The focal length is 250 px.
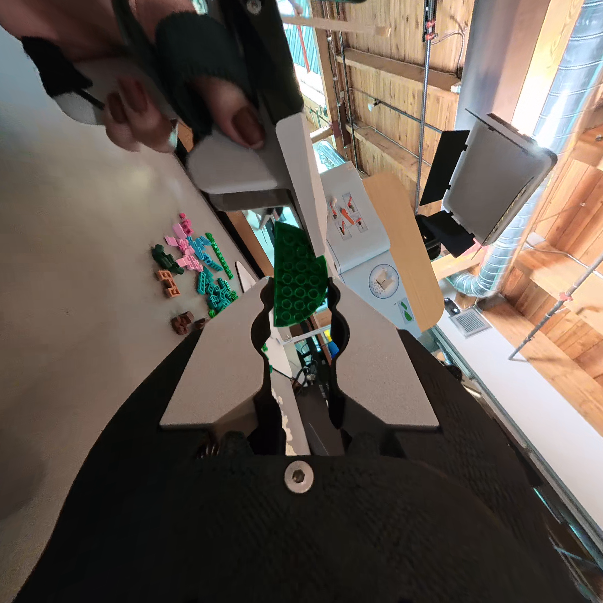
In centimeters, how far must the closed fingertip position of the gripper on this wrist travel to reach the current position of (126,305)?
11.6

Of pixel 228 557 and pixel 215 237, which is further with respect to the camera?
pixel 215 237

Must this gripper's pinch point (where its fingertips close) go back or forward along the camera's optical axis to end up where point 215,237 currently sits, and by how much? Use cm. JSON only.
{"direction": "forward", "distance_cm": 28.1}

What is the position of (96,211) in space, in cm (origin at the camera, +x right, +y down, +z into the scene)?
(-14.3, -6.3, 17.6)

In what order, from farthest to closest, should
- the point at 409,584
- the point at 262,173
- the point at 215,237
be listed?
the point at 215,237, the point at 262,173, the point at 409,584

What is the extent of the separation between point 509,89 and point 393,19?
2.933 metres

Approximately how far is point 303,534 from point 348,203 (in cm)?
50.6

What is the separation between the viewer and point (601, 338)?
270.4cm

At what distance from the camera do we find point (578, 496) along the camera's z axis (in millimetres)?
2600

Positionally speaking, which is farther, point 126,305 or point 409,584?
point 126,305

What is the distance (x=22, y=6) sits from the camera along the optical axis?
4.08 inches

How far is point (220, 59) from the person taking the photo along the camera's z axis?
3.93 inches

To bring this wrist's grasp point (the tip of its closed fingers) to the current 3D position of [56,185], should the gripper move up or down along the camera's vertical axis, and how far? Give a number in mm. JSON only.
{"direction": "up", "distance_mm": 57}

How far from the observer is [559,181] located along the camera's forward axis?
7.879ft

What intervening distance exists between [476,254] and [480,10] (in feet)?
6.812

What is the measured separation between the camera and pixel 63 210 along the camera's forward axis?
150 millimetres

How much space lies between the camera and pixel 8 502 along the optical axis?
0.080 metres

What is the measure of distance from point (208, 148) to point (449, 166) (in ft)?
2.633

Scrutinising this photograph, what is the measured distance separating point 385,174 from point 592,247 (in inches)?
127.71

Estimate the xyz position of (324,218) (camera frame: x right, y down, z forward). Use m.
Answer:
(0.012, -0.044, 0.135)

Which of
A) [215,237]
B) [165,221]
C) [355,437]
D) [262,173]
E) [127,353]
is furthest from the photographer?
[215,237]

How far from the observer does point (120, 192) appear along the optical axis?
21.4 centimetres

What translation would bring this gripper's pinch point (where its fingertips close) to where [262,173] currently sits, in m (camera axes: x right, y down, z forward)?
(-0.019, -0.049, -0.030)

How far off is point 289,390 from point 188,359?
0.414 m

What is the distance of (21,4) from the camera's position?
0.103m

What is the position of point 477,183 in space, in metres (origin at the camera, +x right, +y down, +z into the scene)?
(0.466, -0.313, 0.669)

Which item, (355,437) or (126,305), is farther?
(126,305)
